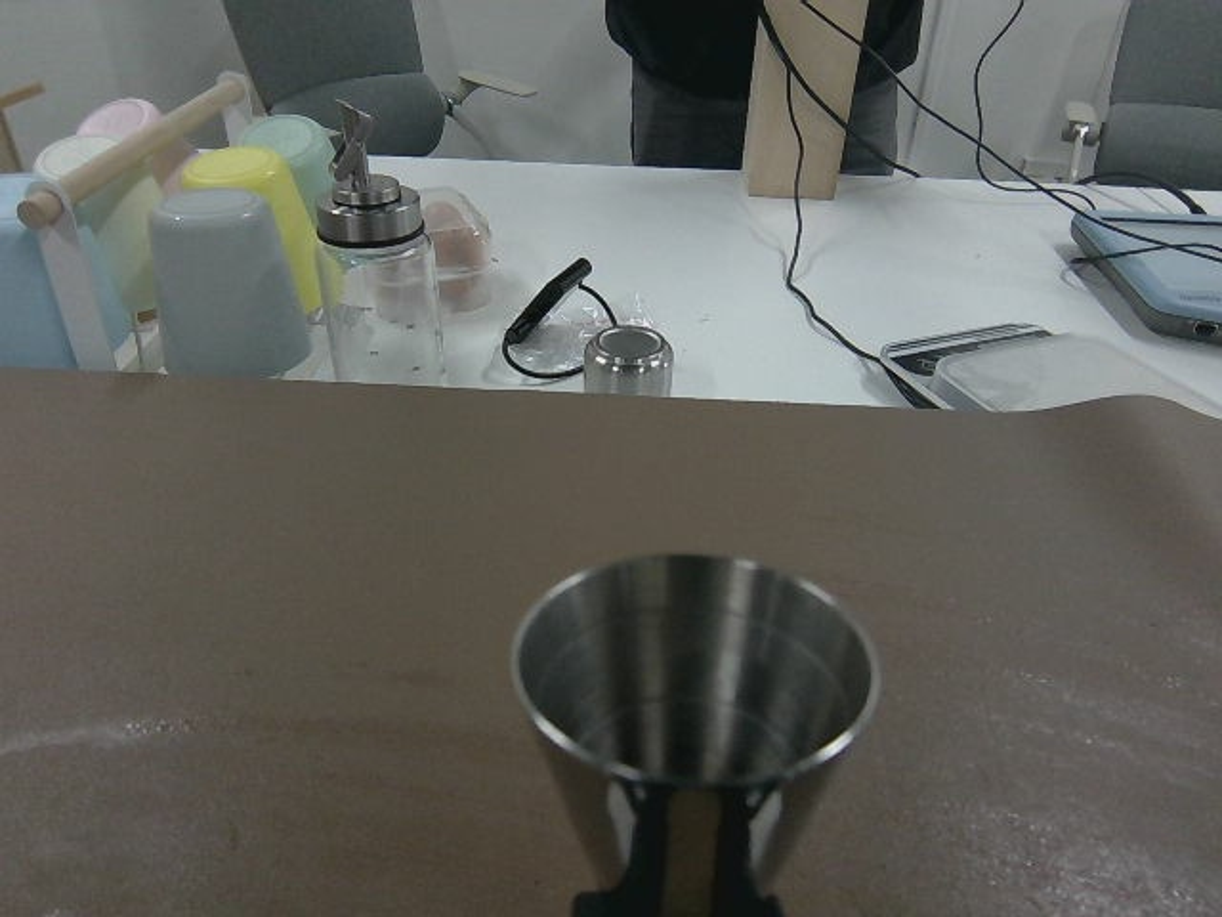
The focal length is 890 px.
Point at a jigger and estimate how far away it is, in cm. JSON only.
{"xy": [697, 688], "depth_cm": 16.9}
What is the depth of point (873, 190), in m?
0.979
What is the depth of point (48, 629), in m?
0.284
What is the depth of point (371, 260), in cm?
43.1
